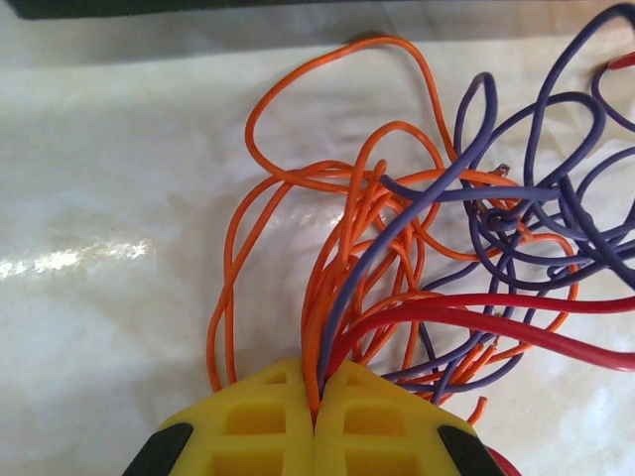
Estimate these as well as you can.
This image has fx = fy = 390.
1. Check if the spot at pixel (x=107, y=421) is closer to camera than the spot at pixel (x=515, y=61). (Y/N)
Y
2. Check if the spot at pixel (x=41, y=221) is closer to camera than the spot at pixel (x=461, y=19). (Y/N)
Y
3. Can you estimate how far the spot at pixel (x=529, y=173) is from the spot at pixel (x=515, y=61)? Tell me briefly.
roughly 3.3 centimetres
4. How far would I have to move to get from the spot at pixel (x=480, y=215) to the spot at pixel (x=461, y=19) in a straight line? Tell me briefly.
Estimated: 5.4 centimetres.
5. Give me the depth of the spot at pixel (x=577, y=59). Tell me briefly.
That's 11.6 centimetres.
